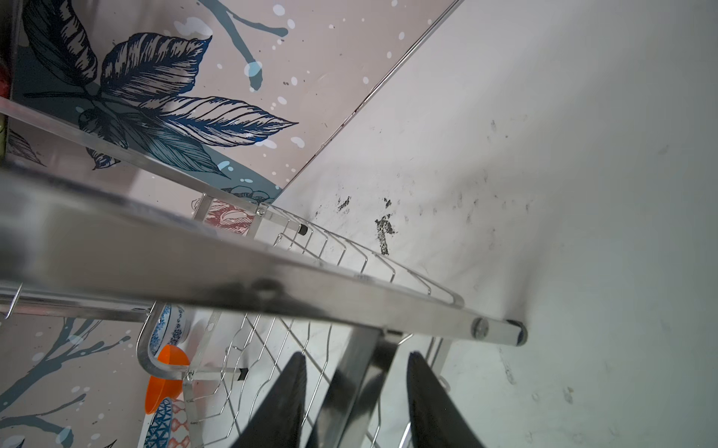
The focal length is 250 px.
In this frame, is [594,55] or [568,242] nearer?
[568,242]

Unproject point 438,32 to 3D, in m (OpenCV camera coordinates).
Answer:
(0.109, -0.239, 0.340)

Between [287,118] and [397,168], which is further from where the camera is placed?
[287,118]

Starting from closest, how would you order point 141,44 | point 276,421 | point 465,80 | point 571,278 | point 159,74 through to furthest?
point 276,421
point 571,278
point 465,80
point 141,44
point 159,74

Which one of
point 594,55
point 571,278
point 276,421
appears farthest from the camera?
point 594,55

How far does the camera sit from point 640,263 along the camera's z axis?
147 millimetres

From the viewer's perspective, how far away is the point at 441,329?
0.317 feet

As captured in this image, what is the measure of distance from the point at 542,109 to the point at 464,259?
137mm

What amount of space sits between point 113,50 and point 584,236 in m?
0.57

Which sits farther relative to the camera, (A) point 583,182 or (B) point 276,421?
(A) point 583,182

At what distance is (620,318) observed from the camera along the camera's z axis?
0.14 metres

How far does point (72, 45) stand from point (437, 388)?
0.55 m

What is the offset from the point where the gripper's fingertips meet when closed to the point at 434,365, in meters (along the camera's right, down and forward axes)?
(0.063, 0.060, 0.110)

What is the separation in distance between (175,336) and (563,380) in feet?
2.35

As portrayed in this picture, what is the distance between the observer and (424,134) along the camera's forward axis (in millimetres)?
297

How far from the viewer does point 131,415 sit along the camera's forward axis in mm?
676

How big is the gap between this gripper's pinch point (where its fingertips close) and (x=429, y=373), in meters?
0.03

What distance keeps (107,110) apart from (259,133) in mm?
225

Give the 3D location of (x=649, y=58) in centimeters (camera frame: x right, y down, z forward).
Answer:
(20.3, -10.6, 17.5)

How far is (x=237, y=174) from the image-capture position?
0.53 m

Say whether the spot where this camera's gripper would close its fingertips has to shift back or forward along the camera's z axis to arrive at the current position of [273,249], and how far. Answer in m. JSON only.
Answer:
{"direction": "back", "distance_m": 0.041}

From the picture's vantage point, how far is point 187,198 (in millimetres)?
552

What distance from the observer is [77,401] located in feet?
2.05

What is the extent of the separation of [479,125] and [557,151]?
7.5 cm

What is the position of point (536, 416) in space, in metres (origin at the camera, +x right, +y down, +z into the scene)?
(0.111, 0.115, 0.157)

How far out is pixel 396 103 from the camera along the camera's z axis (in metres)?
0.35

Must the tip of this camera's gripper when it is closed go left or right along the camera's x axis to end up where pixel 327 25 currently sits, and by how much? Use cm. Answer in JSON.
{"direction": "left", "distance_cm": 4.4}
